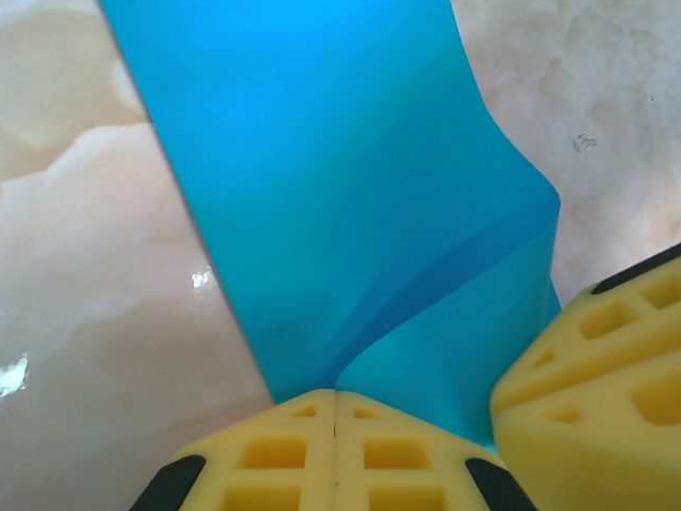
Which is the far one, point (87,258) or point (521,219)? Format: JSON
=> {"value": "point (521,219)"}
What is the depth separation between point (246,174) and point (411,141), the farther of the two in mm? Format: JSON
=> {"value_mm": 21}
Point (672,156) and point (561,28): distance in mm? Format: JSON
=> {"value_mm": 79}
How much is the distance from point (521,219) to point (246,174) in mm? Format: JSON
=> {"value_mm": 85}
